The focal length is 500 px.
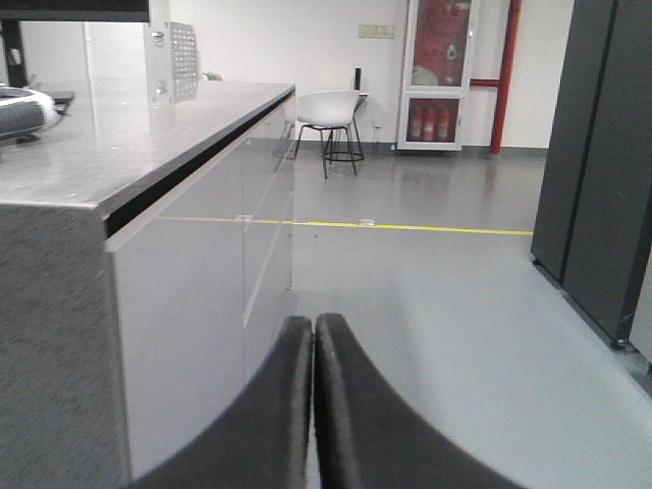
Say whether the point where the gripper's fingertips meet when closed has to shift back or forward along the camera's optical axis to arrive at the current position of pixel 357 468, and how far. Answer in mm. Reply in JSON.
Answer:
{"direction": "back", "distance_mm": 59}

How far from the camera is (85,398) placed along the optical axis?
45.8 centimetres

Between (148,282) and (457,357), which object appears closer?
(148,282)

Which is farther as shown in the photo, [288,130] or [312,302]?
[312,302]

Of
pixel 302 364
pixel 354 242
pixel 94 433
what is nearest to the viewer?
pixel 302 364

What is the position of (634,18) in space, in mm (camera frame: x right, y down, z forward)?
(1161, -741, 1832)

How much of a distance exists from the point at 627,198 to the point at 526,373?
0.74 m

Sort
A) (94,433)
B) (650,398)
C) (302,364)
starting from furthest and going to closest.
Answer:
1. (650,398)
2. (94,433)
3. (302,364)

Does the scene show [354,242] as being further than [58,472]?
Yes

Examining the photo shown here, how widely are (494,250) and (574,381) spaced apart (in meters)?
1.23

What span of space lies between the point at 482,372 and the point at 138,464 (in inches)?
57.84

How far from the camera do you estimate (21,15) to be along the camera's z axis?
106.9cm

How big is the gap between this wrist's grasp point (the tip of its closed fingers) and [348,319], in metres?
1.98

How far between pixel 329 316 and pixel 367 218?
10.747 ft

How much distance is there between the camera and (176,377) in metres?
0.63

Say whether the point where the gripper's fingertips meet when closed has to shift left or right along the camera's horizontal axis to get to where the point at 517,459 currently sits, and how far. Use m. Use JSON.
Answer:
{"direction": "right", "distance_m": 0.545}

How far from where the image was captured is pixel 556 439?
1442 millimetres

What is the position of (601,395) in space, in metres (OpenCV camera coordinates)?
(0.928, 0.559, 1.638)

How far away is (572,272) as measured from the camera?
7.357 ft

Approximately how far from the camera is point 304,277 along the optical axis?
8.001ft

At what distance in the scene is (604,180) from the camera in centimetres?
200.8

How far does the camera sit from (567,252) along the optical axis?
2313 millimetres

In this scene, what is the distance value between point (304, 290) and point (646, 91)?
1517 mm

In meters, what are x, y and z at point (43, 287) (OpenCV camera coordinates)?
(-0.224, 0.054, 0.420)

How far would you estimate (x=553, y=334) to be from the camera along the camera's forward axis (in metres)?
2.00

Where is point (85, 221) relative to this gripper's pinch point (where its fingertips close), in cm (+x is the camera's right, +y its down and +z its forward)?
(-18.3, -3.1, 28.4)
